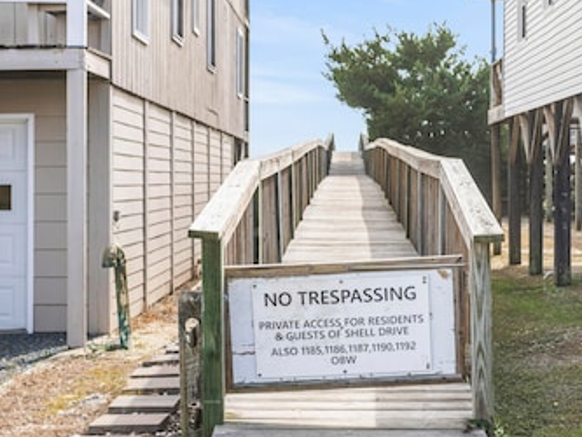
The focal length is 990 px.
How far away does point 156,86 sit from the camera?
44.9 ft

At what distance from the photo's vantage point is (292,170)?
1148 centimetres

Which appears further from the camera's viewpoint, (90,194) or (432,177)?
(90,194)

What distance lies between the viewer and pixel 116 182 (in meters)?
11.4

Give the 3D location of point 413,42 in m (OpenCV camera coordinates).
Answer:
(4.94, -7.08, 39.86)

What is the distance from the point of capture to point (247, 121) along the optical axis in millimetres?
26093

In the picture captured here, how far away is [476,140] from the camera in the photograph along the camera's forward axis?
38945 millimetres

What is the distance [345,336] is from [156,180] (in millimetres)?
9025

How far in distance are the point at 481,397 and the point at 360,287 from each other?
2.76ft

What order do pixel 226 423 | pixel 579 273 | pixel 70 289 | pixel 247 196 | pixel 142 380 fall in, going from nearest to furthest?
pixel 226 423 → pixel 247 196 → pixel 142 380 → pixel 70 289 → pixel 579 273

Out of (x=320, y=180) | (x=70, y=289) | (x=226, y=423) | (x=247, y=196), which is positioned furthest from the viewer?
(x=320, y=180)

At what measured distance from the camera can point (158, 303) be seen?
13.8 m

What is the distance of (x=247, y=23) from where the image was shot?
2623 cm

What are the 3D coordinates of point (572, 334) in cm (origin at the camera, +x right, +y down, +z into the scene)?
(302, 125, 1050)

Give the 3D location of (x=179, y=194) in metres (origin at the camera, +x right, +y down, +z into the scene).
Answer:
(-1.77, -0.37, 15.86)

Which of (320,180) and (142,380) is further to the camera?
(320,180)

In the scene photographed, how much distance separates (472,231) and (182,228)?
37.3ft

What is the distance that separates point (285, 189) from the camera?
34.0 feet

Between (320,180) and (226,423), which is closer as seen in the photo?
(226,423)

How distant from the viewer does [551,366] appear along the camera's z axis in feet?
29.6

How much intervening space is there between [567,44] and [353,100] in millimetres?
25631

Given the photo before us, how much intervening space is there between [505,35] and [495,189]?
13.1 feet

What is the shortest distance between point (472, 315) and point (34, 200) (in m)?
7.12
